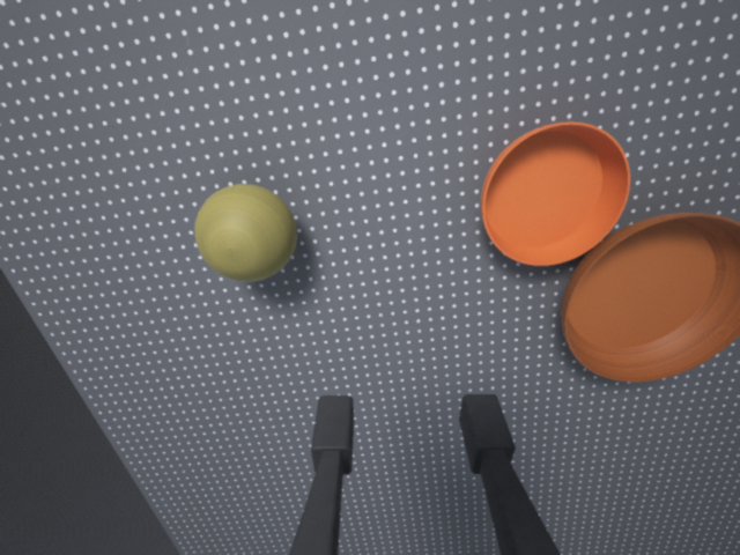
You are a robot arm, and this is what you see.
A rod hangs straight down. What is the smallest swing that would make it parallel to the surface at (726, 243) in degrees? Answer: About 31°.
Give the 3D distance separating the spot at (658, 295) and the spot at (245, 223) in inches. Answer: About 11.0 inches.
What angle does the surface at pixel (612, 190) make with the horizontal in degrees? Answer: About 75°.
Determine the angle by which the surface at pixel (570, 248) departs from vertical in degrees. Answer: About 12°.
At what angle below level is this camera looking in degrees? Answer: About 65°.
